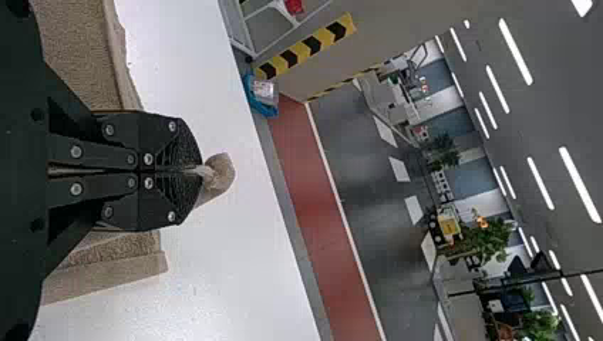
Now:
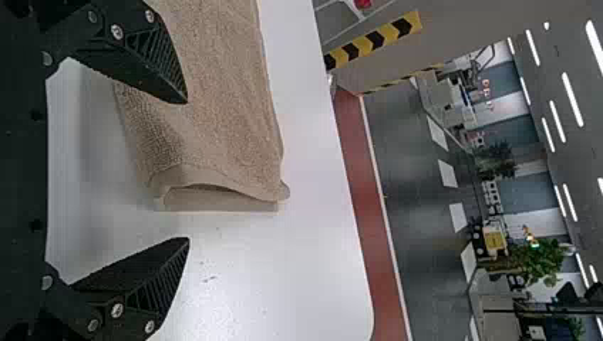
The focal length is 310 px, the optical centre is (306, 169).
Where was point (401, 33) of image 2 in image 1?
[337, 36]
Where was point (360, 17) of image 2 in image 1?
[294, 23]
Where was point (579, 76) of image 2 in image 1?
[500, 67]
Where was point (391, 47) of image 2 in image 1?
[329, 51]
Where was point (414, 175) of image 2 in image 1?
[368, 174]
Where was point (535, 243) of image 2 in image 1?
[484, 224]
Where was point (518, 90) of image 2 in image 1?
[451, 84]
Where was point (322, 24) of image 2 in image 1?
[254, 32]
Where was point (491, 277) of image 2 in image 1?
[451, 262]
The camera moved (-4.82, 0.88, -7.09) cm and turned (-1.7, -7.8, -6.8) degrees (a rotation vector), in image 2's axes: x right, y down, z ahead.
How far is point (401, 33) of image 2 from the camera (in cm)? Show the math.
In image 1: (337, 36)
Lens distortion: small
Corrected for the turn = (337, 36) rotated by (1.7, 7.8, 6.8) degrees = (398, 29)
Parallax in y = 29 − 33 = -4 px, too small to triangulate
Depth by eye ≈ 204.5 cm
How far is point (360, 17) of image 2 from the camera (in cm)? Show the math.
In image 1: (294, 23)
Lens distortion: small
Corrected for the turn = (294, 23) rotated by (1.7, 7.8, 6.8) degrees = (355, 13)
Parallax in x = 355 − 360 = -5 px, too small to triangulate
Depth by eye ≈ 205.9 cm
